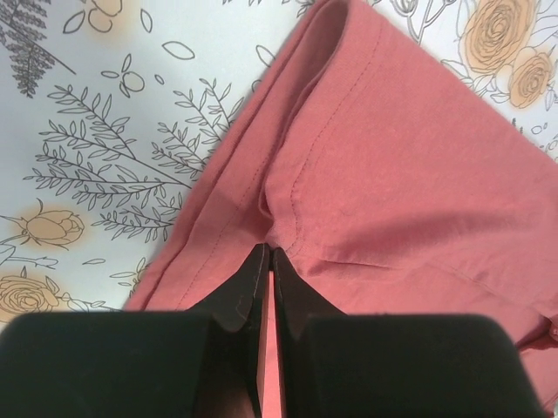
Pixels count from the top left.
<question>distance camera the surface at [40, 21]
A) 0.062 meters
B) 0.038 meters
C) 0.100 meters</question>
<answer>C) 0.100 meters</answer>
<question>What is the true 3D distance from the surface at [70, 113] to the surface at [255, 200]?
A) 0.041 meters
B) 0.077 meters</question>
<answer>B) 0.077 meters</answer>
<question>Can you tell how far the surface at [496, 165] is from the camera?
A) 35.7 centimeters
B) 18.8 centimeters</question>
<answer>B) 18.8 centimeters</answer>
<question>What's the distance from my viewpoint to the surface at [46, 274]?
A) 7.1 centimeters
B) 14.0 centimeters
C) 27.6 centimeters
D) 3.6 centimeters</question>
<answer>B) 14.0 centimeters</answer>
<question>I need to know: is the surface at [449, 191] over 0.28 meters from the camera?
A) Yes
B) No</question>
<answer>B) No</answer>
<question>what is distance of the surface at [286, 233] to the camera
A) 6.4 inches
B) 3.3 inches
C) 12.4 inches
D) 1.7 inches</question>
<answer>A) 6.4 inches</answer>
